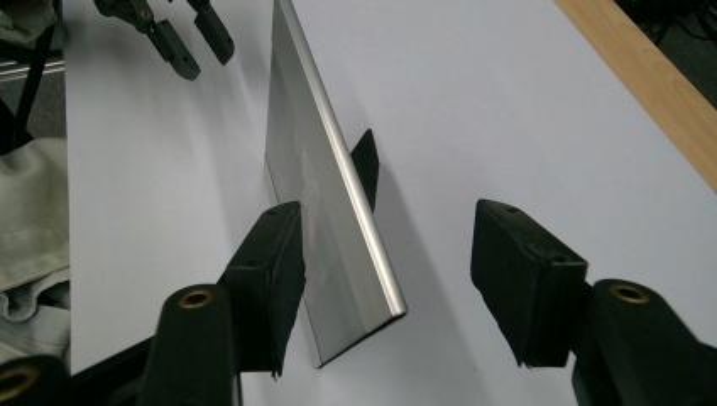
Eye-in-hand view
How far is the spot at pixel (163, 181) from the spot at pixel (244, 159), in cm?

6.8 cm

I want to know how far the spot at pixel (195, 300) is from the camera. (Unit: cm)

6.8 cm

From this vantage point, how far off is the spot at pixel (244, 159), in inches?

12.3 in

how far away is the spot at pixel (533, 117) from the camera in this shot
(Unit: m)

0.339 m

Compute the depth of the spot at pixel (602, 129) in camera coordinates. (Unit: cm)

33.5 cm

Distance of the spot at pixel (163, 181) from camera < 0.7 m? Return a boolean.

true

